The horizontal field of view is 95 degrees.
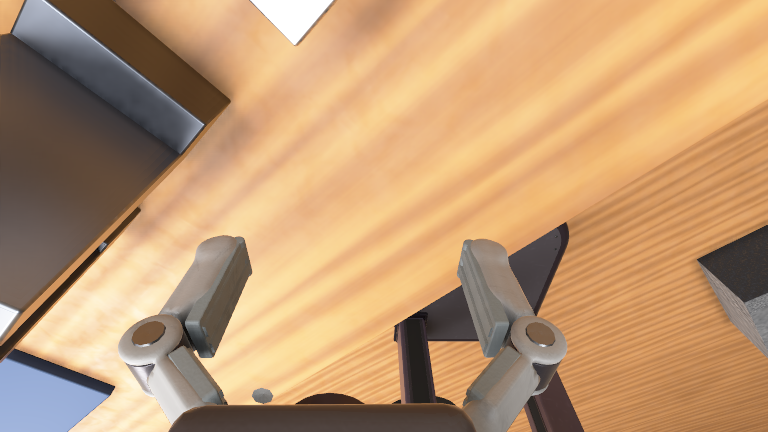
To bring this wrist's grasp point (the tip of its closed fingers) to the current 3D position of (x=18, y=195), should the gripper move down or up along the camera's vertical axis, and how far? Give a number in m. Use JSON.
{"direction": "up", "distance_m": 0.021}

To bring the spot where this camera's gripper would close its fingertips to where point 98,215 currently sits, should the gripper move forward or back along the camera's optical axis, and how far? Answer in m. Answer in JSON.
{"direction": "forward", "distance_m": 0.049}

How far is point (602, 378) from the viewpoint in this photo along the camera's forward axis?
187.2 cm

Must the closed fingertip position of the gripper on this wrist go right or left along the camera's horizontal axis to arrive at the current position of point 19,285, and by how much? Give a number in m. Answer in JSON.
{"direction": "left", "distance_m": 0.125}

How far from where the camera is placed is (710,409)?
209.9cm

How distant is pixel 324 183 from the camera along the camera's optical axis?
1.000 ft

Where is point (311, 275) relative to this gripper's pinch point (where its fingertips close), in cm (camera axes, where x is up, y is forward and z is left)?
(-4.9, 24.8, 6.6)

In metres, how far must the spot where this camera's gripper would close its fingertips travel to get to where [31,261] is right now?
0.13

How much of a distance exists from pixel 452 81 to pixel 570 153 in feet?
0.39

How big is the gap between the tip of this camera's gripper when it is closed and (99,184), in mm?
148

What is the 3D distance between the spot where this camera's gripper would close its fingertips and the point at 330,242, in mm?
228

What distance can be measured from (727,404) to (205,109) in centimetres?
304.3

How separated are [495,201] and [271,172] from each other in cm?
19.8

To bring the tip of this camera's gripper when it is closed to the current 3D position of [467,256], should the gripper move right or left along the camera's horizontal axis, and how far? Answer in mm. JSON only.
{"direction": "right", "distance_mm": 36}

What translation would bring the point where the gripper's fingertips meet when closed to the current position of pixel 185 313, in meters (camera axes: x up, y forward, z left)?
(-0.012, -0.030, 0.040)

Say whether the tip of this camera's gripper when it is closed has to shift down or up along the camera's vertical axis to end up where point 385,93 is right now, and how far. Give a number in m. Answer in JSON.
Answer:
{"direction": "up", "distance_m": 0.103}

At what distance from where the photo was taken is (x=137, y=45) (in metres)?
0.22

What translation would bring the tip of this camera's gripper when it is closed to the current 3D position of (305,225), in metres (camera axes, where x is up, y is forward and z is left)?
(0.004, 0.211, 0.064)

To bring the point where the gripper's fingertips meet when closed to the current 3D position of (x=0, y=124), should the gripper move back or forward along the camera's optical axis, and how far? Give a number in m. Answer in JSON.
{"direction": "forward", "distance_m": 0.040}

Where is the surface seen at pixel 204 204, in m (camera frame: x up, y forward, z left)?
(0.010, 0.314, 0.159)
